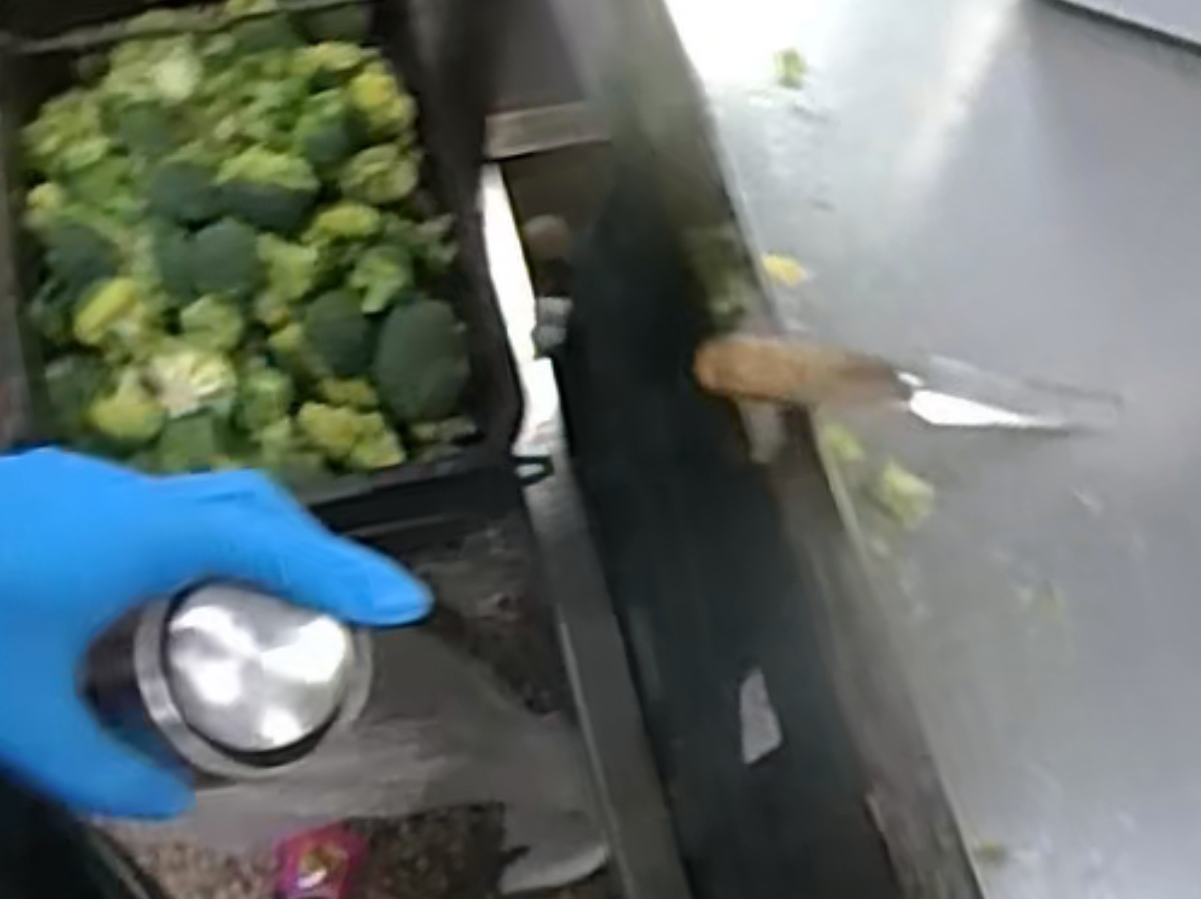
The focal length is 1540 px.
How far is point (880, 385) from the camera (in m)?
0.619
